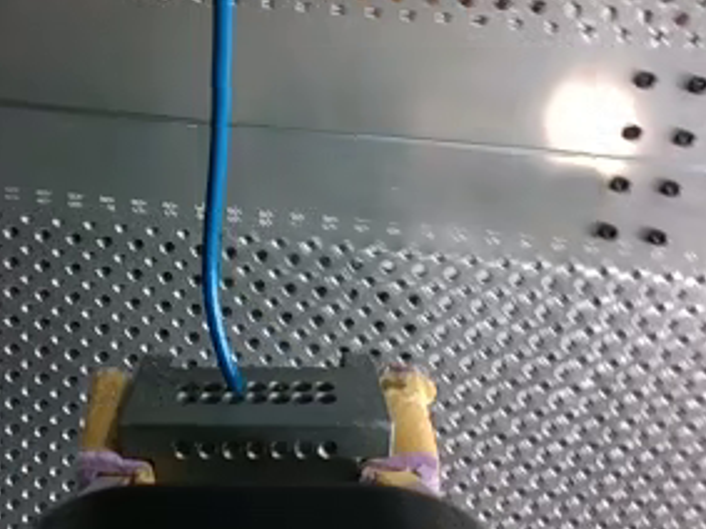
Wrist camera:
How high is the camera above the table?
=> It's 0.457 metres up.
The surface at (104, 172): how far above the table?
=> It's 0.000 metres up.
